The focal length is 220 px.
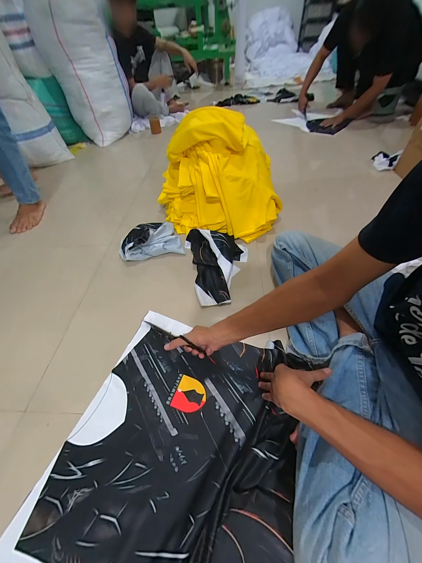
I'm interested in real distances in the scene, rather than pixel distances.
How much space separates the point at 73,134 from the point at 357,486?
2529mm

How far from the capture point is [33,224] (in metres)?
1.045

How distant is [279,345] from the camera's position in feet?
1.919

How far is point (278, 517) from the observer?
15.03 inches

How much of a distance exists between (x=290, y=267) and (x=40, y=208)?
1.233 meters

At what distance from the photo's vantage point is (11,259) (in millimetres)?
1028

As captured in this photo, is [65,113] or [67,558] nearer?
[67,558]

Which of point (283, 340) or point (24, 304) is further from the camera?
point (24, 304)

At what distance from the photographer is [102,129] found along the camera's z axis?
1.776 metres

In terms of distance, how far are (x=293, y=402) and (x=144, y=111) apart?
2625mm

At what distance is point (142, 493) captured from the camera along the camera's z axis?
1.361ft

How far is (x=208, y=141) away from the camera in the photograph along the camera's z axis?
0.816 meters

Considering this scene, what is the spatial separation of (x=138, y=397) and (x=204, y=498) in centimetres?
23.8

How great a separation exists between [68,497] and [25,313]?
3.237ft

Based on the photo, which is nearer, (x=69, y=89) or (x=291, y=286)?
(x=291, y=286)

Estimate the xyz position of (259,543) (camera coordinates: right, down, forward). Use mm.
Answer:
(81, 439, 365)

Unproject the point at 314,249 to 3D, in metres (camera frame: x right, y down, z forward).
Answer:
(0.294, -0.092, 0.619)

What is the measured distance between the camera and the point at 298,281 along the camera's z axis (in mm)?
384

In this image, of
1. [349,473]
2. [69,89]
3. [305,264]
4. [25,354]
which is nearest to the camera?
[349,473]

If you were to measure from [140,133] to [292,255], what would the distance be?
2011mm

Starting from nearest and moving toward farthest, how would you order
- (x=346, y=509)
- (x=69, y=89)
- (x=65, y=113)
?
1. (x=346, y=509)
2. (x=69, y=89)
3. (x=65, y=113)

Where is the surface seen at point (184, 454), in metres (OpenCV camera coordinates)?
(-0.054, 0.357, 0.448)

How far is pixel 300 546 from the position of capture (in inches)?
11.36
